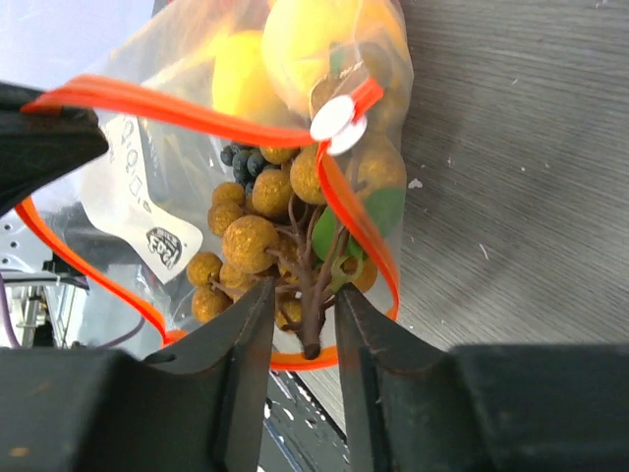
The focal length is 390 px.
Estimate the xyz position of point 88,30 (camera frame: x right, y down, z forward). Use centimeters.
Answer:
(-36.2, -34.4, 62.7)

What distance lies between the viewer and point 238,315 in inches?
4.09

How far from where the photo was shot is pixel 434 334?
24.7 centimetres

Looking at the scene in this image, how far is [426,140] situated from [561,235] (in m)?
0.103

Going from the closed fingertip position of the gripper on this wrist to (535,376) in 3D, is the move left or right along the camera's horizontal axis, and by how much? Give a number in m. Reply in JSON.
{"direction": "right", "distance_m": 0.022}

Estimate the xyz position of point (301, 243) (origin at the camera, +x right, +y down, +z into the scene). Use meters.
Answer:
(-0.003, 0.001, 0.169)

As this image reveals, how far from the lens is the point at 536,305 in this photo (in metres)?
0.206

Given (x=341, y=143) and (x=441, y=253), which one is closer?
(x=341, y=143)

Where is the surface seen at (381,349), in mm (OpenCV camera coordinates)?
(15, 23, 80)

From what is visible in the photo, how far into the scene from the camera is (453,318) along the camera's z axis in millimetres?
239

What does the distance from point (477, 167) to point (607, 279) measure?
3.54 inches

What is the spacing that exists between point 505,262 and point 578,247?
0.118 ft

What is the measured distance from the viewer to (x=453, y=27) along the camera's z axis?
0.247 metres

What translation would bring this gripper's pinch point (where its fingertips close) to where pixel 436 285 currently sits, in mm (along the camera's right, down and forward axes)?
(84, 11, 99)

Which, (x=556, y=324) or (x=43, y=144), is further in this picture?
(x=556, y=324)

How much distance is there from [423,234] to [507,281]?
0.061 meters

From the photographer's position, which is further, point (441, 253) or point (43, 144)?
point (441, 253)

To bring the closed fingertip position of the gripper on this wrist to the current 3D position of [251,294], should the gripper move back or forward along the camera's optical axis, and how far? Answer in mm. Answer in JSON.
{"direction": "back", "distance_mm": 26}

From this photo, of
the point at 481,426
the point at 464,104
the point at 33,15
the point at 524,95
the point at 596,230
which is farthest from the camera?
the point at 33,15

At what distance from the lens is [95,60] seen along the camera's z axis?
65.3cm

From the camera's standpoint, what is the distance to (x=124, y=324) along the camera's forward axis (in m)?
0.646

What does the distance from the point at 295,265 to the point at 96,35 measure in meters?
0.686

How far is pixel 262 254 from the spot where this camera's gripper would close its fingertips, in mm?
31

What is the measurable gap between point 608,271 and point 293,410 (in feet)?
0.852

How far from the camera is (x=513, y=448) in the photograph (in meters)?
0.030

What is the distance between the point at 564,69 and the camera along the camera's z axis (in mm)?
201

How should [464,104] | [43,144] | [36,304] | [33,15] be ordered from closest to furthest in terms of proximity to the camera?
[43,144]
[464,104]
[33,15]
[36,304]
